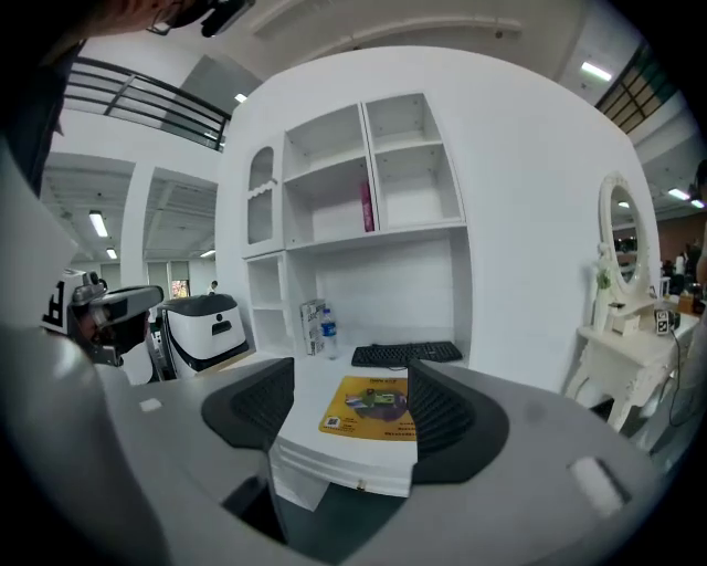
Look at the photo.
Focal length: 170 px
Q1. Depth of the spot at [227, 158] from the viewer? (in cm) Digits only.
A1. 139.3

Q2. is the spot at [442, 184] nearer to camera compared to the spot at [441, 314]
A2. Yes.

Q3. Checking: how far is the spot at [346, 389] from my camera right now? (in cm) Digits only.
A3. 49.7

Q4. How far are the spot at [358, 227] and the spot at [284, 276] from each other? (in cm) Digits only.
A4. 43.6

Q5. Which one is deeper in the image, the spot at [284, 276] or the spot at [358, 227]?
A5. spot at [358, 227]

Q6. Along the viewing direction, how far away is the spot at [223, 268]? (in cm) Digits only.
A6. 141.2

Q7. How far apart are the spot at [442, 184] and the spot at [223, 268] in real space, point to point? (in cm) Digits only.
A7. 187.6

